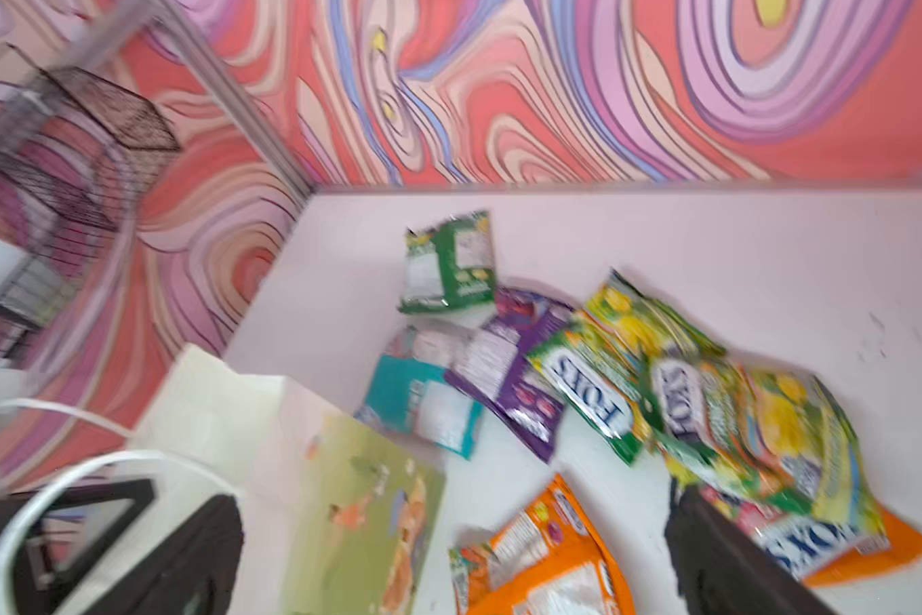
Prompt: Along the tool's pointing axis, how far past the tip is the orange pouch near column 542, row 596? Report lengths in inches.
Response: Approx. 6.1 inches.

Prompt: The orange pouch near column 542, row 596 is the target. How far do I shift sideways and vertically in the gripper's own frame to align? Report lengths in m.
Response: You'd move 0.074 meters to the right and 0.308 meters down.

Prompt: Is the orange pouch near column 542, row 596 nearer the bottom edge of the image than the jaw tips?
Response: Yes.

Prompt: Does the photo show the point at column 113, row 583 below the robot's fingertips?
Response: Yes.

